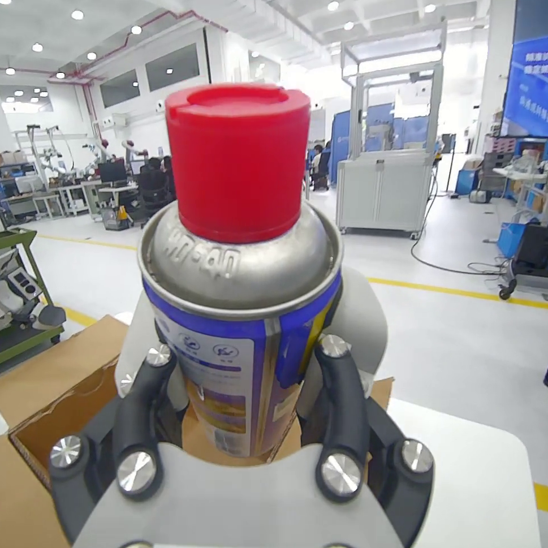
Width across the red cap near column 236, row 170, please. Measure in meters.
0.032
Say the depth of the red cap near column 236, row 170. Measure in meters.
0.060
